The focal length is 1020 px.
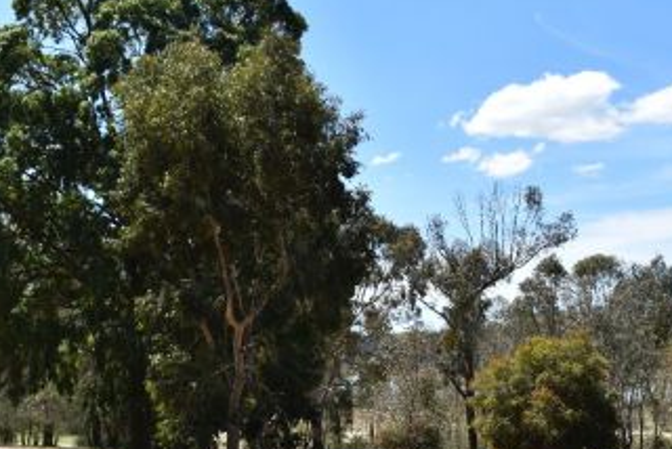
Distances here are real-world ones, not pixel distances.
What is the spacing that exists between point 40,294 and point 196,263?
5.60 metres

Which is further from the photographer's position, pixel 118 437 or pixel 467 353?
pixel 118 437

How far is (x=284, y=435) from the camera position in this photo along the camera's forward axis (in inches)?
1298

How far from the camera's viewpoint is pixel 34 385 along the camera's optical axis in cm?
3341

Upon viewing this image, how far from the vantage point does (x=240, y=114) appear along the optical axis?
86.9 ft

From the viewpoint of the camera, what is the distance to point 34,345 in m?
31.5

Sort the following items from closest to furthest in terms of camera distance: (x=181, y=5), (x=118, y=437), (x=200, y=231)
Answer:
(x=200, y=231) → (x=181, y=5) → (x=118, y=437)

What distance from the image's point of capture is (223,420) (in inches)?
1172

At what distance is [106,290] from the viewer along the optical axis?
30685mm

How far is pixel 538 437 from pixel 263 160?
14.9m

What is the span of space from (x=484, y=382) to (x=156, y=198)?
591 inches

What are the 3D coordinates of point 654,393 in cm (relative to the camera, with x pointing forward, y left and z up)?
(5789, -1862, -990)

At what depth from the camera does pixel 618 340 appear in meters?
52.3

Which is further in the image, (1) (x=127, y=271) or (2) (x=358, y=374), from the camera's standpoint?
(2) (x=358, y=374)

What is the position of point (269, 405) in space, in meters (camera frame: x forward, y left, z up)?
(32.62, 2.10, -5.81)

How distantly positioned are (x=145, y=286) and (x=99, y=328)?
1877 millimetres

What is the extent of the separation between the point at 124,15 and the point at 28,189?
242 inches

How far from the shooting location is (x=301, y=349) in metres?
32.5

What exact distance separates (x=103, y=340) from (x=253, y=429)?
19.3 ft

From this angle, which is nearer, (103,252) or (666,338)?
(103,252)

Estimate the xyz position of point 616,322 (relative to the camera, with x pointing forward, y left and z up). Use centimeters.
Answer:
(5306, -1495, -520)

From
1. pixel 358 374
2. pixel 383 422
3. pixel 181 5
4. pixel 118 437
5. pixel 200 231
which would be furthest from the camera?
pixel 118 437

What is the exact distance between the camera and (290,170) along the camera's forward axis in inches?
1049
